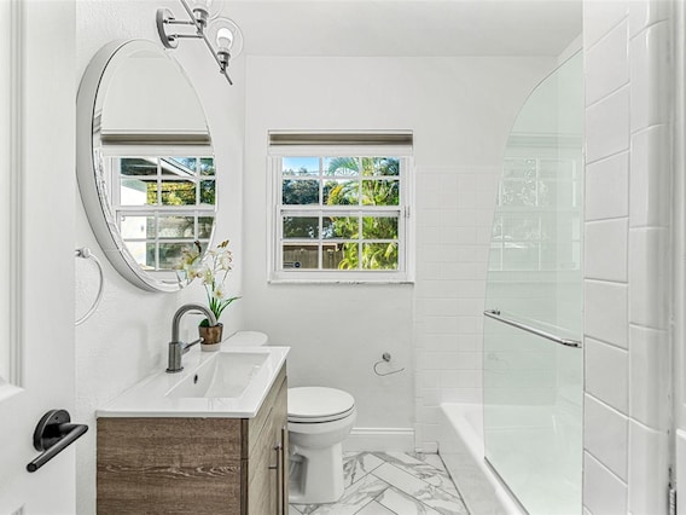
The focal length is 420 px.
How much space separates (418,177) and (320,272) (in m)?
0.90

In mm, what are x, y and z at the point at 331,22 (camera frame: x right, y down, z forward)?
(-65, -1317, 2353)

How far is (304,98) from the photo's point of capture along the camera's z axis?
2750 mm

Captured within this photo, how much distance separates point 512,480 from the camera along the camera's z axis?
1.72 metres

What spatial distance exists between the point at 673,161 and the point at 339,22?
216cm

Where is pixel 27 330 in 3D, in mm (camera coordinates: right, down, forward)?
(-451, 104, 596)

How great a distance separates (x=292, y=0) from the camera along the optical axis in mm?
2148

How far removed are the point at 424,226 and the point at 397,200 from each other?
0.91 feet

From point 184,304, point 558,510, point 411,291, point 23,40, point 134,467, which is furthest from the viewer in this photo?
point 411,291

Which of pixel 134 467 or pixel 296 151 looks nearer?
pixel 134 467

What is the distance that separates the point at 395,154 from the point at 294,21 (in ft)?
3.25

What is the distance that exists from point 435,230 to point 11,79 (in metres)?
2.40

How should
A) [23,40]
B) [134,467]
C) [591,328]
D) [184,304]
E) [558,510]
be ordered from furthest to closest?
[184,304]
[558,510]
[134,467]
[591,328]
[23,40]

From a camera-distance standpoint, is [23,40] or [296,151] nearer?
[23,40]

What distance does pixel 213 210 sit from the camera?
197cm

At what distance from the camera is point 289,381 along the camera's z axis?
8.88ft

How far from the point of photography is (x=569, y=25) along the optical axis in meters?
2.42

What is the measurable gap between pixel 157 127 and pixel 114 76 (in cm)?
28

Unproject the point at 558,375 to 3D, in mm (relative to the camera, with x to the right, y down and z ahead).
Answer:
(803, 439, 1573)

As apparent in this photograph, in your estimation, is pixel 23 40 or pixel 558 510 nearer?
pixel 23 40

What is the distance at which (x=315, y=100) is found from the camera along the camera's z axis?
275cm

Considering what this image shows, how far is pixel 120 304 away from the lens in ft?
4.33

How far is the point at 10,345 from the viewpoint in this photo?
0.57 metres
